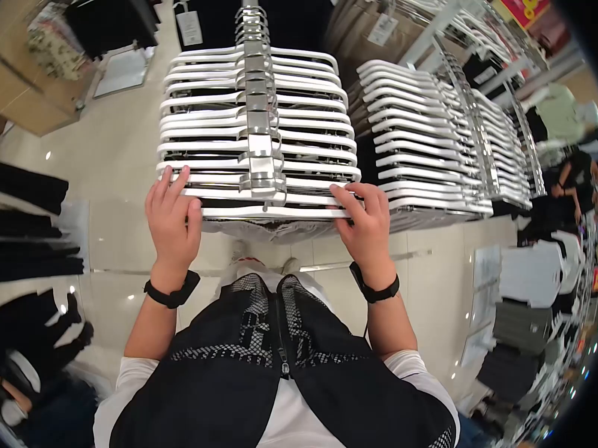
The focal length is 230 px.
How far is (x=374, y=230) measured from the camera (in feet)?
1.059

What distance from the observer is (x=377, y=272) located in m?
0.348

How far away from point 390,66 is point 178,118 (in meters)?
0.475

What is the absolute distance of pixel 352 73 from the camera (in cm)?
57.9

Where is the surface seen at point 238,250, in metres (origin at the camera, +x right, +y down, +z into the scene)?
(-0.377, 0.167, 1.393)

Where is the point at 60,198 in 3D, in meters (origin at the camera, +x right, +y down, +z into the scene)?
(-1.413, -0.142, 0.795)

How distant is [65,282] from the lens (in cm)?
106.6

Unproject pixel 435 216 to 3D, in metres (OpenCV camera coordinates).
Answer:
(0.335, -0.016, 0.490)

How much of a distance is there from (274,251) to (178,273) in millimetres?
1184

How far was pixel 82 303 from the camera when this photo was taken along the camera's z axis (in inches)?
43.83

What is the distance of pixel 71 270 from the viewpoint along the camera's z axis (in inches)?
42.23

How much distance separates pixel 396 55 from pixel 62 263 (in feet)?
7.749

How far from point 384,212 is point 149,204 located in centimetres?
35.5

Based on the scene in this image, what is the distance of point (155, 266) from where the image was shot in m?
0.307

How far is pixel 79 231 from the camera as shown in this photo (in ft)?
3.508

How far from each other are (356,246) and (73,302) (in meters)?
2.069

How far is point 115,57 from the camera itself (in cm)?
124.6
